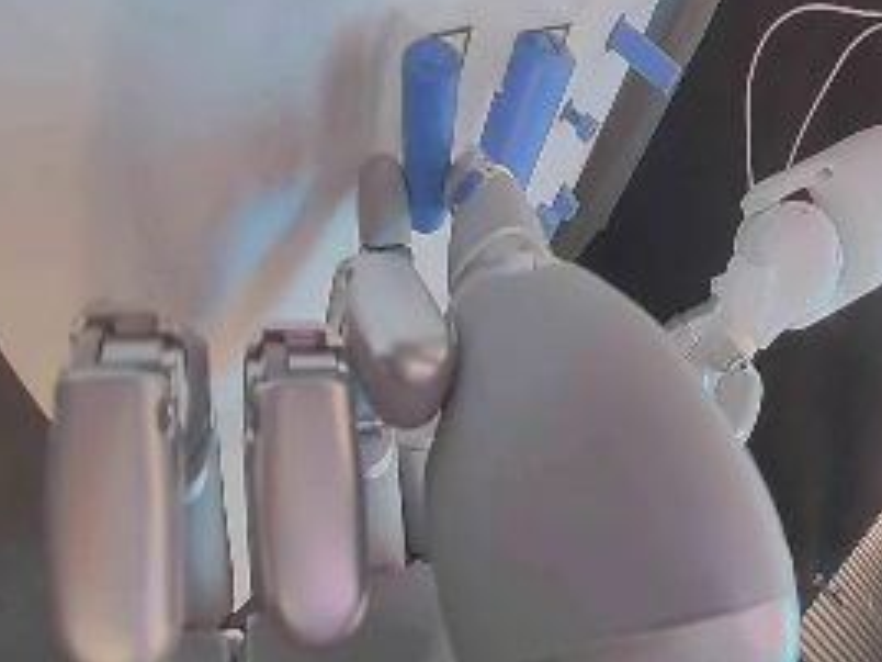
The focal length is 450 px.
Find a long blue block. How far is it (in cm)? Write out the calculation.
Pixel: (524, 100)
Endpoints: (499, 91), (558, 113)
Size in pixels = sqrt((558 - 499)^2 + (113 - 91)^2) = 63 px
True size ≈ 2.2 cm
Distance = focal length * true size / size in pixels = 450 * 2.2 / 63 = 15.7 cm
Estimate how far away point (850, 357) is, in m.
0.782
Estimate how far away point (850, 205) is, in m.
0.292
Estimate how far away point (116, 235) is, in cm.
7.6
